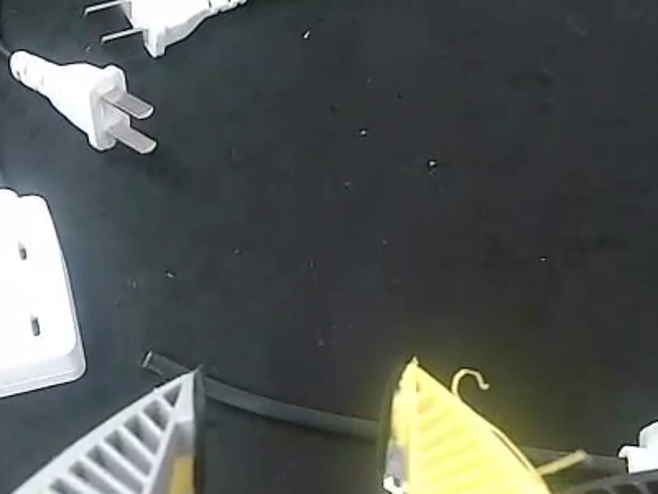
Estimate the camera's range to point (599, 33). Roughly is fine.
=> 28 centimeters
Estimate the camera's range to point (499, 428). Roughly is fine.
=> 21 centimeters
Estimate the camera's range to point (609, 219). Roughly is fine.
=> 24 centimeters
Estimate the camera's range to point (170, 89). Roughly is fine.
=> 24 centimeters
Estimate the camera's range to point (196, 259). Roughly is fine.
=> 21 centimeters
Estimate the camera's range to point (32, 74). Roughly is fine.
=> 22 centimeters
